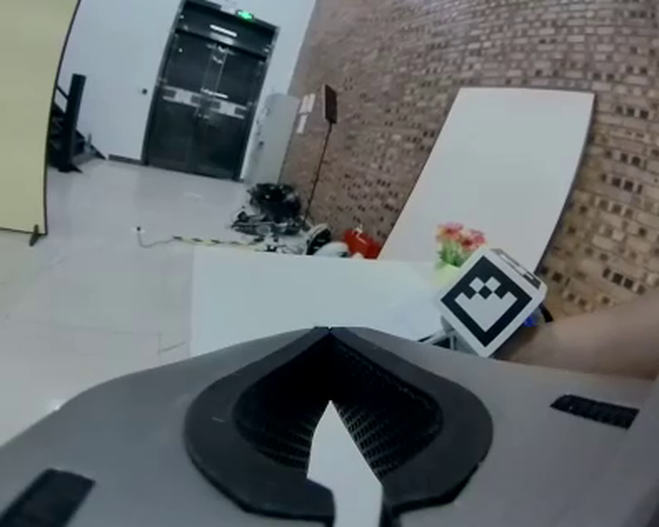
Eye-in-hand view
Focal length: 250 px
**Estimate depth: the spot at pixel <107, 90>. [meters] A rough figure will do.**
Approx. 2.72 m

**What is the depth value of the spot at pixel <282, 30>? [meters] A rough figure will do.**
Approx. 3.51 m

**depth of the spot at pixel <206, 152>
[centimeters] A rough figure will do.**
Approx. 420 cm

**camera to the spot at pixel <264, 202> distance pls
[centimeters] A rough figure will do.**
Approx. 320 cm

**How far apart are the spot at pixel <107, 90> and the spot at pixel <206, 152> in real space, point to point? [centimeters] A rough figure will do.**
Approx. 214 cm

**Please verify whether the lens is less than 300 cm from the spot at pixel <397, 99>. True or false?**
True

